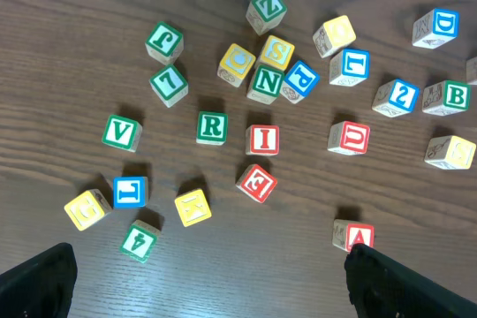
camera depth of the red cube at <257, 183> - 297mm
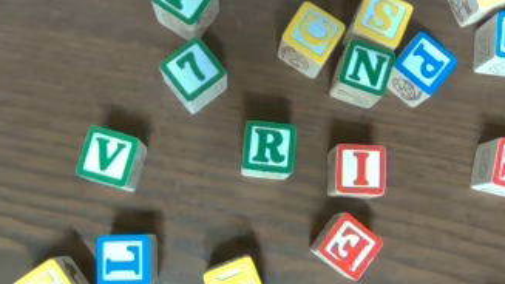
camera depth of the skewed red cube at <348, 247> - 297mm
